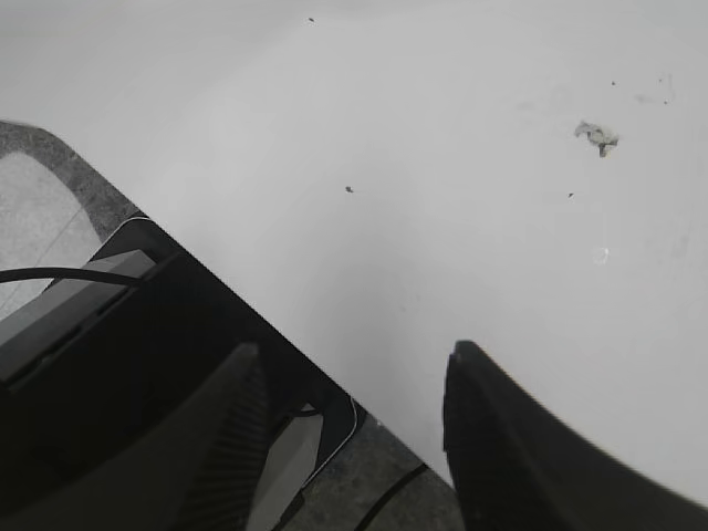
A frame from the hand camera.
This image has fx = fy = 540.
in-plane offset from the tool axis to the small paper scrap near [597, 136] - right 14.2 cm and up 0.2 cm
measured depth of the small paper scrap near [597, 136] - 30.6 cm
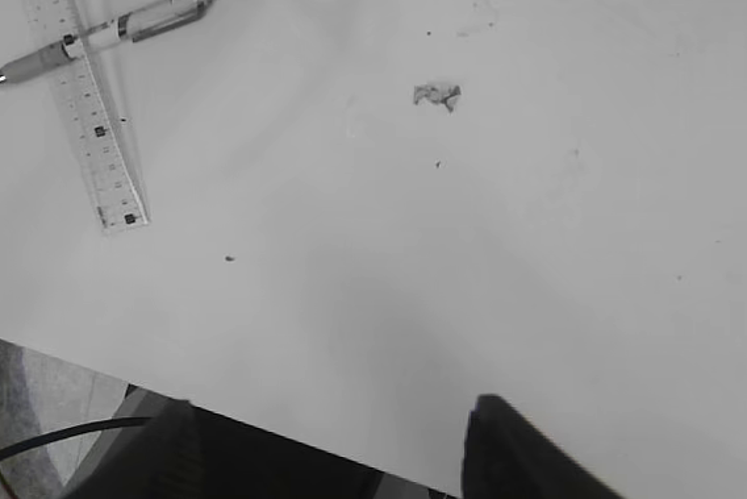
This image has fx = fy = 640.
in-plane offset from the tool axis to the small paper scrap - right 6.1 cm and up 2.3 cm
measured depth of the small paper scrap - 33.2 cm
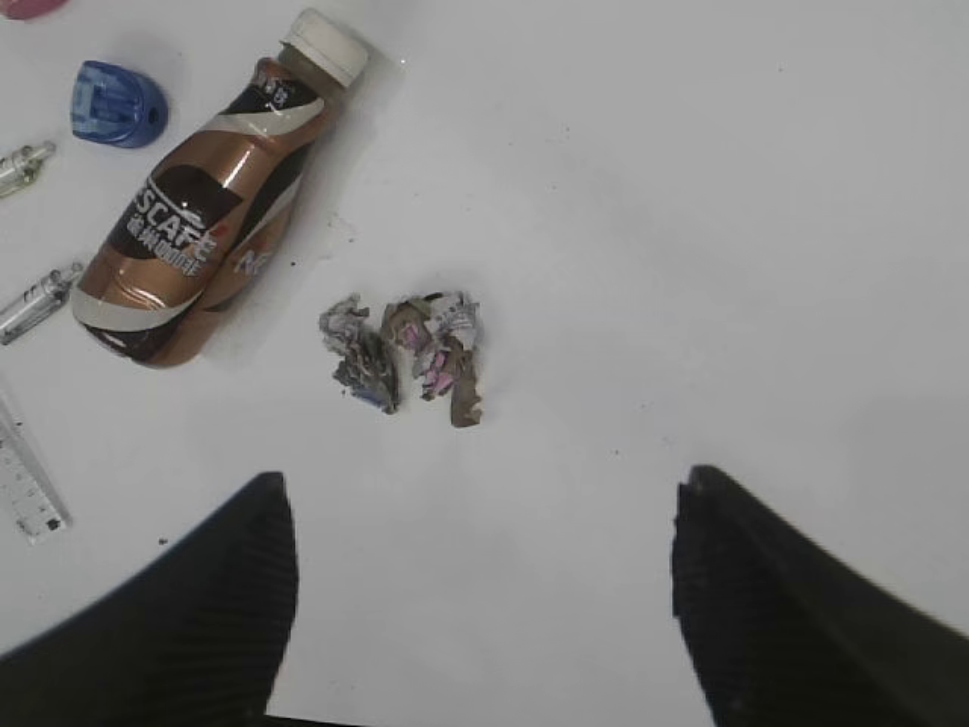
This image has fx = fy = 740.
in-plane offset from the tool axis to the blue sharpener - left 16.1 cm and up 2.8 cm
measured depth of the coffee bottle - 30.2 cm
